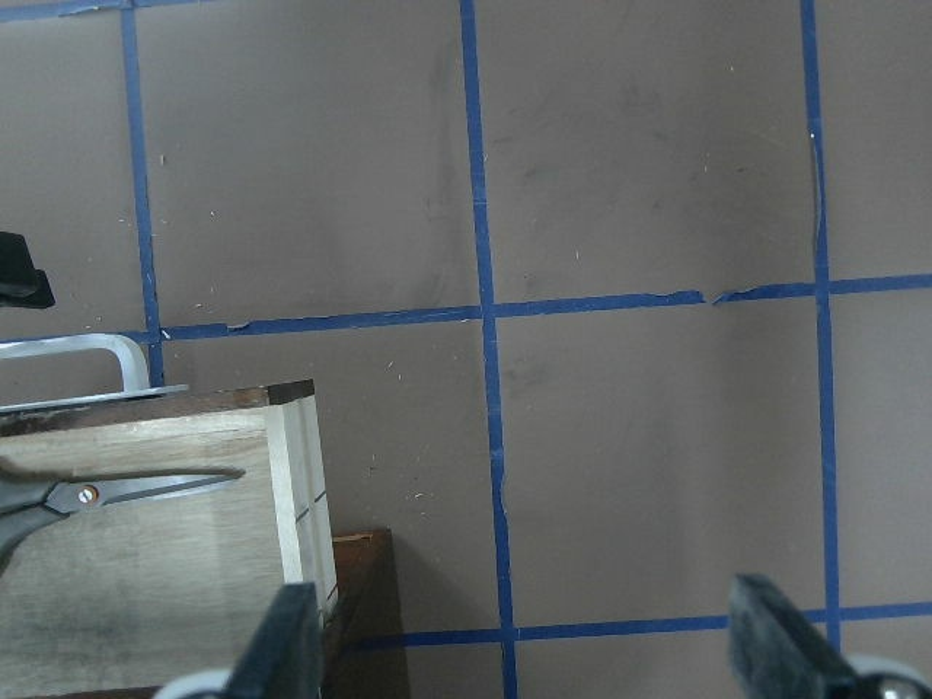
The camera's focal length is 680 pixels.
Prompt: Tell me the gap between the fingertips and the scissors at (x=34, y=506). Report lengths in cm. A rough figure will do. Return JSON.
Response: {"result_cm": 32}

